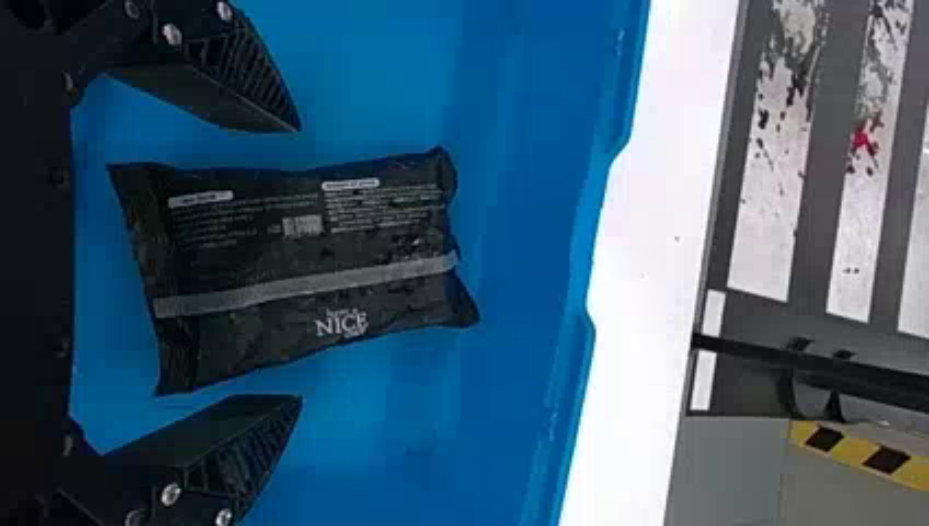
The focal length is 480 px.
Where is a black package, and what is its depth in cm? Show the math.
Pixel: (307, 259)
Opposite edges: (142, 279), (448, 212)
Span in pixels = √((448 − 142)² + (279 − 212)²) = 313 px
Physical span ≈ 12.6 cm
Depth = focal length × physical span ÷ span in pixels = 480 × 12.6 ÷ 313 = 19.3 cm
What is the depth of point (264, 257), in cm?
19.1
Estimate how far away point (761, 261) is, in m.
1.769
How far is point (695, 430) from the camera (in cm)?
162.9
